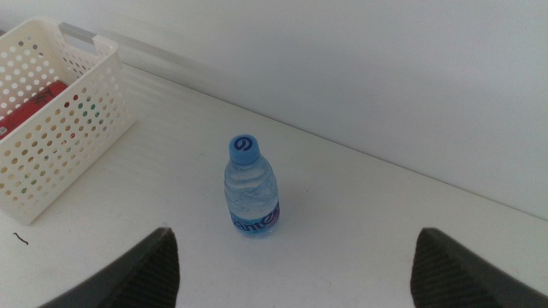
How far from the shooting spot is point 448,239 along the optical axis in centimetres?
10.5

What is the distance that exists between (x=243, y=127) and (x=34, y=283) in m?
0.361

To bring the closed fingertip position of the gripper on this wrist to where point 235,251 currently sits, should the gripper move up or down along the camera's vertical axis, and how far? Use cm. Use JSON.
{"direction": "down", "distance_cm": 9.2}

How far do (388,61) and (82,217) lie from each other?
0.454 metres

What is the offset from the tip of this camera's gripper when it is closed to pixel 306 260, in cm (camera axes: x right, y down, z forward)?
(4.2, 10.2, 37.7)

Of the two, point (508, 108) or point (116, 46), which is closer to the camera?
point (508, 108)

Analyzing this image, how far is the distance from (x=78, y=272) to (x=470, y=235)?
50.7 centimetres

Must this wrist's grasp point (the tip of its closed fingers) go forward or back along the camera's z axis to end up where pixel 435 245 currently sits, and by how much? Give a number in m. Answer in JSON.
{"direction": "back", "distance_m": 0.017}

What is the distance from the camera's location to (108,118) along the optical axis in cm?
59.0

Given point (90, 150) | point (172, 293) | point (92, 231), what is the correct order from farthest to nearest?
1. point (90, 150)
2. point (92, 231)
3. point (172, 293)

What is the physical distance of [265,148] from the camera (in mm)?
613

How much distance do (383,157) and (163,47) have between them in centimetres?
40.3

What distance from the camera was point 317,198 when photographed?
1.812 feet

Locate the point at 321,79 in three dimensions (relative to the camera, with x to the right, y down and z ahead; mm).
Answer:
(74, -106, 540)

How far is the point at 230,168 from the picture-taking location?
0.430 meters

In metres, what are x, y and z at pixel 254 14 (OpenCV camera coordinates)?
(-0.018, -0.186, 0.512)

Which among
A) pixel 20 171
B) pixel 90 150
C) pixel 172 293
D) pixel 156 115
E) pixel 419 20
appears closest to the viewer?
pixel 172 293

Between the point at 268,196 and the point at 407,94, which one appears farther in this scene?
the point at 407,94

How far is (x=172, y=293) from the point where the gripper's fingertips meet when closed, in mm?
37

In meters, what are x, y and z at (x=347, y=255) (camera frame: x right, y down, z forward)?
(0.102, 0.128, 0.499)

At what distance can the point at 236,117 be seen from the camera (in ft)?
2.153

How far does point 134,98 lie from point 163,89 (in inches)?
2.15

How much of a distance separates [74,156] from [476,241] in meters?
0.563

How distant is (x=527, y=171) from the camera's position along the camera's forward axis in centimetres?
49.0

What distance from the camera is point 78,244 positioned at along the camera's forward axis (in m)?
0.512

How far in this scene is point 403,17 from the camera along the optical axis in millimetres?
419

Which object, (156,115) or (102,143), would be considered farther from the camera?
(156,115)
